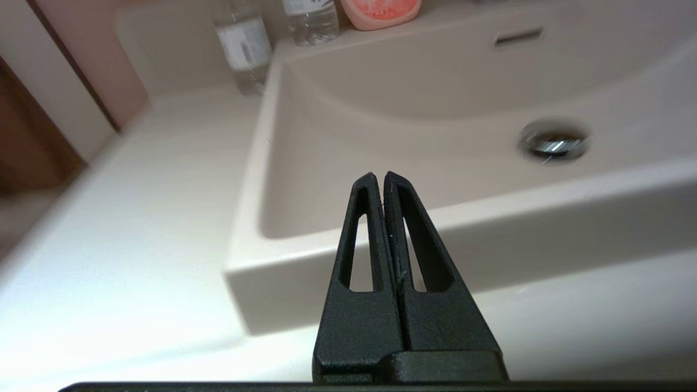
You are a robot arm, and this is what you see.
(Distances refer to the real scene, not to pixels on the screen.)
Tell me the distance between pixel (149, 215) and pixel (63, 134). Tell me briefly.

Just about 39.4 centimetres.

Calculate the distance from pixel (136, 131) to pixel (689, 251). Tell me briefly.

Roughly 55.0 centimetres.

How far would I have to move to get from pixel (209, 316) to pixel (531, 138) in a straight line? Tell me briefly.

My estimate is 36.5 centimetres.

depth of pixel (209, 316)
Tell me briefly.

The depth is 22.1 centimetres.

How far back from the lens is pixel (63, 134)? Tell me briefly.

56.9 centimetres, roughly.

I'm trying to tell which is farther from the camera, pixel (136, 131) or pixel (149, 215). Tell me briefly.

My answer is pixel (136, 131).

What's the distance from my viewpoint to pixel (399, 50)? Tell me briefly.

42.7 centimetres or so.

How far is pixel (531, 138) from where the picture was taken? Tell me briefly.

It's 39.2 centimetres away.

